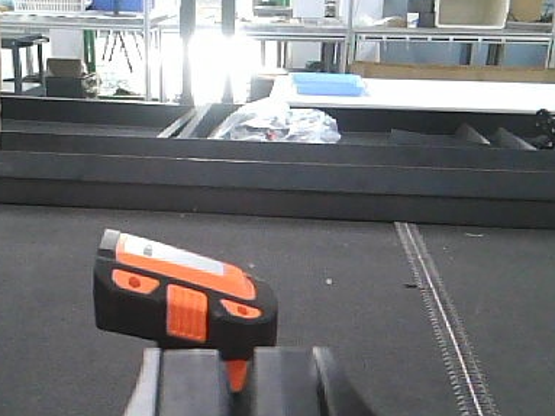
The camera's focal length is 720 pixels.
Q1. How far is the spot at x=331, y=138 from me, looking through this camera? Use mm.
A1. 1759

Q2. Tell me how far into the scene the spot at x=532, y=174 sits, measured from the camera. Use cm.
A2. 95.1

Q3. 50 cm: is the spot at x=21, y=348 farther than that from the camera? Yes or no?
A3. yes

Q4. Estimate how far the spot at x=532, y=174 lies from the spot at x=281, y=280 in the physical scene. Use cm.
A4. 38.2

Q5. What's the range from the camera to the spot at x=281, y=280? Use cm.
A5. 78.7

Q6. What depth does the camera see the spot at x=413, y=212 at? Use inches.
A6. 38.6

